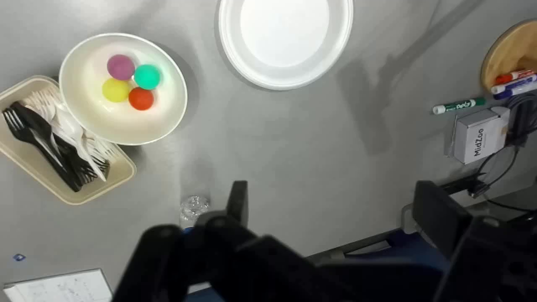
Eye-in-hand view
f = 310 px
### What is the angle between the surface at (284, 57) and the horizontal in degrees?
around 1°

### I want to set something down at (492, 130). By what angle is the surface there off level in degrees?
around 1°

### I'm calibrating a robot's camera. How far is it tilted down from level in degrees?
around 57°

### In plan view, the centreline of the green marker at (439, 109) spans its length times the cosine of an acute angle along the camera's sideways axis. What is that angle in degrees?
around 8°

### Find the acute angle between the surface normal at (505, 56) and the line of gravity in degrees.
around 1°

